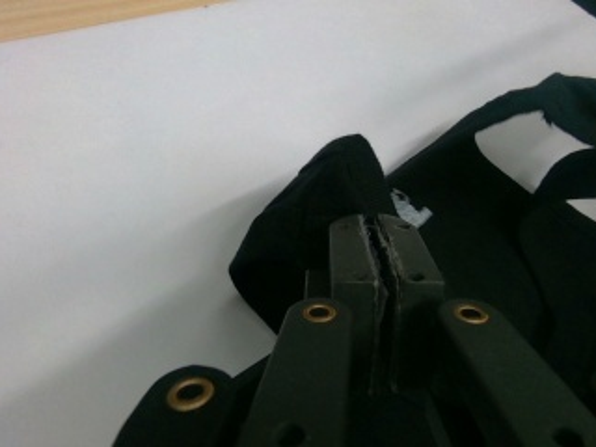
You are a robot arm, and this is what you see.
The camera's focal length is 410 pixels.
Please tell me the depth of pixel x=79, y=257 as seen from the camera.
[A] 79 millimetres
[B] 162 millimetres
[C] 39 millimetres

[B] 162 millimetres

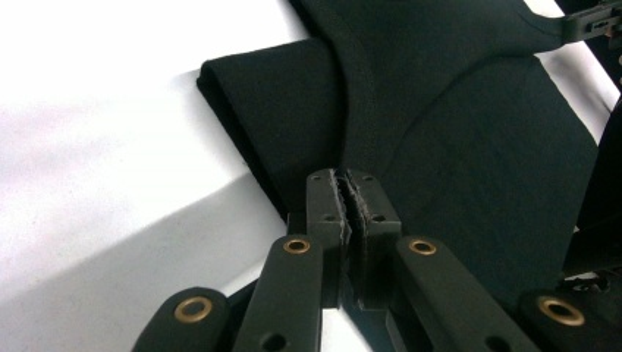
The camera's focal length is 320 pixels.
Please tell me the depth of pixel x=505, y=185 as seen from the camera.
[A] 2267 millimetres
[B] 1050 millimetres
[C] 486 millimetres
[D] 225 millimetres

[D] 225 millimetres

